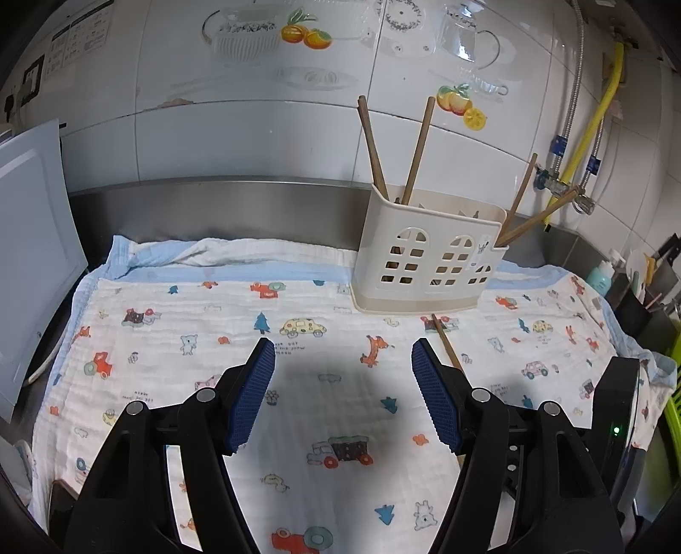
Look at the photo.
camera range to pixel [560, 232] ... 47.4cm
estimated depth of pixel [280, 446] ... 17.6cm
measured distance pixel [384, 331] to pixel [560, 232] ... 54.5cm
